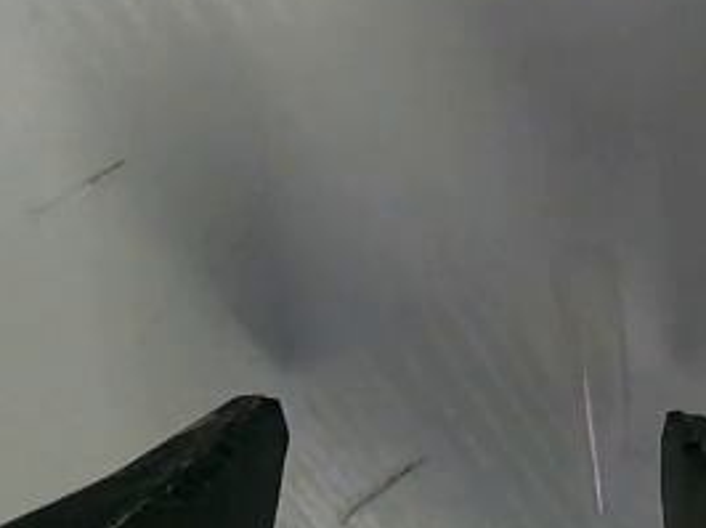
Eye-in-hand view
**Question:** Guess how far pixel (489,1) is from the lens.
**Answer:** 0.137 m.

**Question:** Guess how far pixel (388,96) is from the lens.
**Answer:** 0.143 m.

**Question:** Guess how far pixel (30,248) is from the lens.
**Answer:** 0.157 m.

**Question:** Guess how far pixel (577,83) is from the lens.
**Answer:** 0.140 m.

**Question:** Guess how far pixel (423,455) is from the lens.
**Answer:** 0.163 m.

